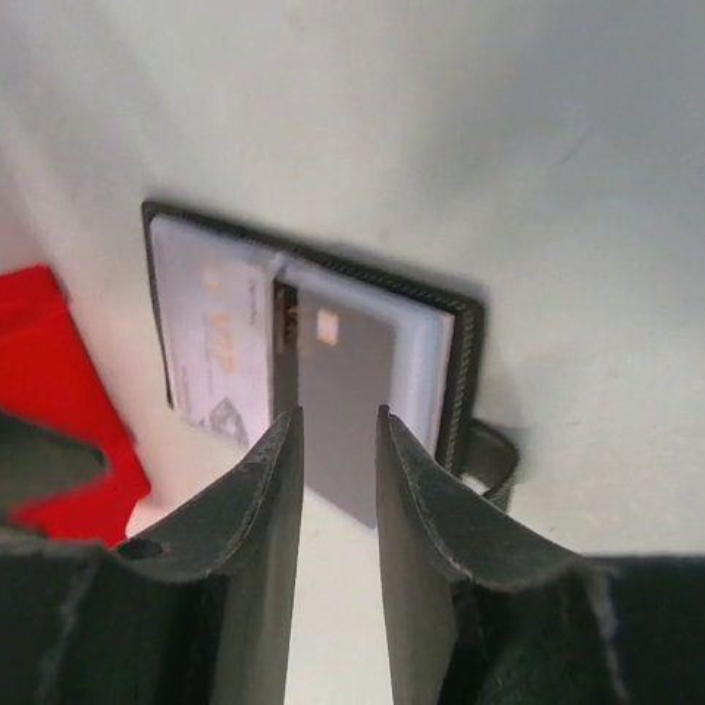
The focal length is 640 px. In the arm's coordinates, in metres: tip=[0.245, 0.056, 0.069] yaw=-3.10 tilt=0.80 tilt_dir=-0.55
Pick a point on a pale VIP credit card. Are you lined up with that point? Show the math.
Pale VIP credit card: pixel (212, 270)
Going straight down, the gripper lands at: (458, 345)
Offset right in the picture ≈ -0.103 m
Offset up in the picture ≈ -0.001 m
Picture right, in the arm's axes = (cos(yaw), sin(yaw)) = (cos(-3.10), sin(-3.10)) = (-0.999, -0.042)
Picture up, in the arm's axes = (-sin(yaw), cos(yaw)) = (0.042, -0.999)
Move = offset right × picture right + offset up × picture up = -0.103 × (-0.999, -0.042) + (-0.001) × (0.042, -0.999) = (0.103, 0.005) m
Target = tip + move = (0.245, 0.056) + (0.103, 0.005) = (0.348, 0.061) m
Distance to move = √(0.103² + 0.005²) = 0.103 m
Lined up (within 0.02 m)? 0.103 ≥ 0.02, so no
